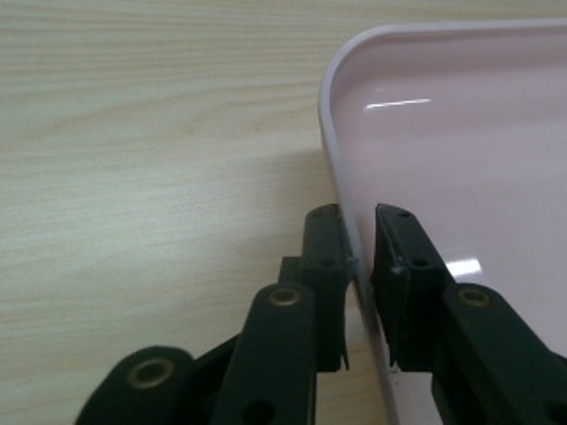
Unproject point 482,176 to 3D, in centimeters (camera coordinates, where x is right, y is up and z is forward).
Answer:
(9.0, 1.6, 16.6)

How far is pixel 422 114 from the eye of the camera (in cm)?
16.8

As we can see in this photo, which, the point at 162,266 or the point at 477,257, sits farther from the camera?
the point at 162,266

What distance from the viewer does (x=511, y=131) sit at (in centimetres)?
16.9

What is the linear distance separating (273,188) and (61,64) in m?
0.11

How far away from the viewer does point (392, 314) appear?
0.08 meters

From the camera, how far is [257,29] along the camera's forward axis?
0.20m

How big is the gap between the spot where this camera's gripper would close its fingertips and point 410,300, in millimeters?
38

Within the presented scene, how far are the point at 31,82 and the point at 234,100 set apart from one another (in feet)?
0.30

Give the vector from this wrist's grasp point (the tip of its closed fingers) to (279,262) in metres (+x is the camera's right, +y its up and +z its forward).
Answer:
(-0.023, -0.018, 0.080)

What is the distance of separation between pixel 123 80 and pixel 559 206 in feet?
0.70

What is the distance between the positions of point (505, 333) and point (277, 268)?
13.8 centimetres

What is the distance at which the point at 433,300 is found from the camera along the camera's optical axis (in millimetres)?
76

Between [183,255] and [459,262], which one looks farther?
[183,255]

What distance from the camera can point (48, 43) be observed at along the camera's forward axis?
7.36 inches

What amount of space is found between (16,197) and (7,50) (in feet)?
0.22

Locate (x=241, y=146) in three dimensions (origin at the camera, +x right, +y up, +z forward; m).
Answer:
(-0.020, 0.033, 0.195)

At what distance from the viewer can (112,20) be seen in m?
0.19

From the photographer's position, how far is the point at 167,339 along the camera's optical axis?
0.600 ft

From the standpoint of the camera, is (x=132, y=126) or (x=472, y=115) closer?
(x=472, y=115)

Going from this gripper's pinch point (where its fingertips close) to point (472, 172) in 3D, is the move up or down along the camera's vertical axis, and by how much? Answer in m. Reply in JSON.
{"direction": "up", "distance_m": 0.026}

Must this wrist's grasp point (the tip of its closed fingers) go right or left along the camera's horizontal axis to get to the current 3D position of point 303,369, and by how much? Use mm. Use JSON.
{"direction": "left", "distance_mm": 18}

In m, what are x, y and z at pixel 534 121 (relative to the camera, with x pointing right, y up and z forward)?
(0.119, 0.043, 0.170)

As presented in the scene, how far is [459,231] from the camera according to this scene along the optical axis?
161 mm

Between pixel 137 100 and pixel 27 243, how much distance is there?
0.263ft
